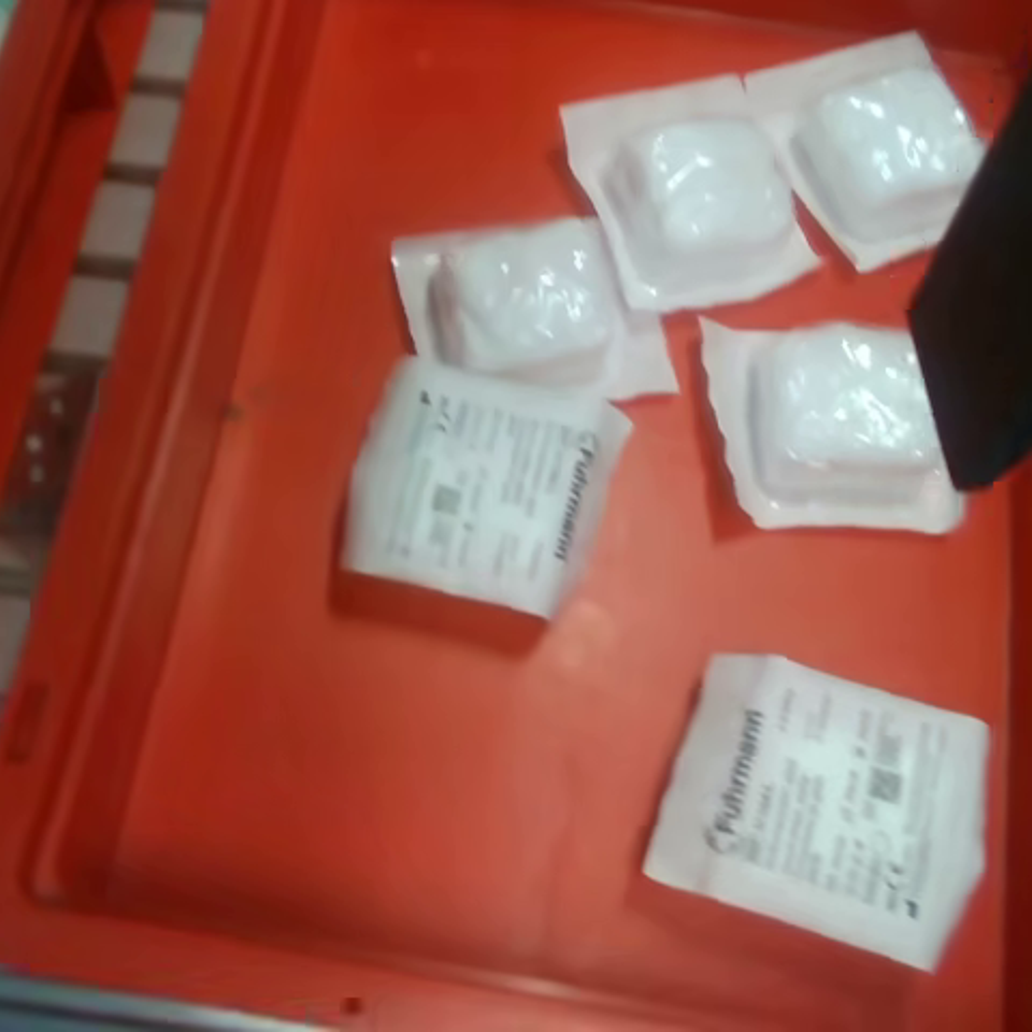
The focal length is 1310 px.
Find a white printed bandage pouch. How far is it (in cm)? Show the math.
Location: (826, 796)
Edges: (793, 924), (870, 689)
Span in the image = √((870 − 793)² + (924 − 689)²) = 247 px
True span ≈ 6.9 cm
Distance = focal length × true span / span in the image = 1310 × 6.9 / 247 = 36.6 cm
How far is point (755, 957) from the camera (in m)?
0.375
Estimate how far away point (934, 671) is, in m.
0.404
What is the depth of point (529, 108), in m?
0.478
